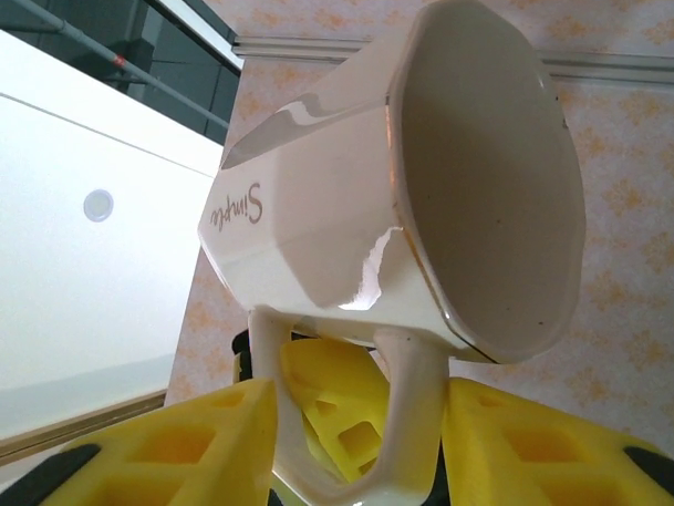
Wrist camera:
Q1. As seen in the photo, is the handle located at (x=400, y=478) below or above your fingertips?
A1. Below

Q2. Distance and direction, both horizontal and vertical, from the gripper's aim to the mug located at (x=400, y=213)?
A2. 0.007 m to the right, 0.040 m up

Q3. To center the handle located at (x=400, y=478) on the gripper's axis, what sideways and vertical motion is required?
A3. 0.008 m to the right, 0.009 m down

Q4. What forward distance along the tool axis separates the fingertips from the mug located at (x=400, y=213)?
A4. Approx. 0.007 m

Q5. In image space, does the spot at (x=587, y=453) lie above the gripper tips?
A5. No

